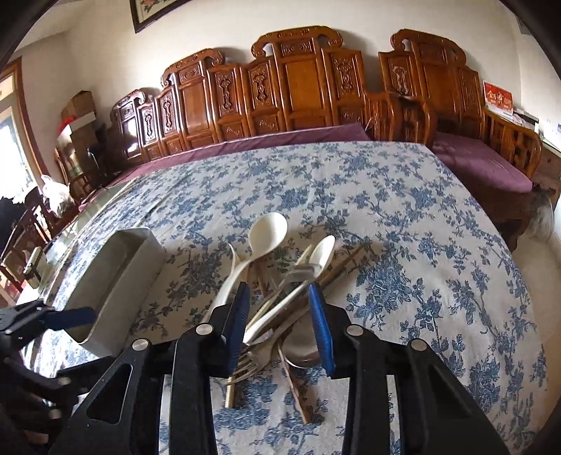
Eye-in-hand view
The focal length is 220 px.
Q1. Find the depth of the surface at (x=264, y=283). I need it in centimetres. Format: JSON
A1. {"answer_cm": 24.5}

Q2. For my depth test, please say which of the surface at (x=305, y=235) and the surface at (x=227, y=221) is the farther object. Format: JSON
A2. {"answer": "surface at (x=227, y=221)"}

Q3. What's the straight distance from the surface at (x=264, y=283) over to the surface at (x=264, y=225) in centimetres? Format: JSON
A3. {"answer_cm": 8.6}

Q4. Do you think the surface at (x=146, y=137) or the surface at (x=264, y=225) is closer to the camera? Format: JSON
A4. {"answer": "surface at (x=264, y=225)"}

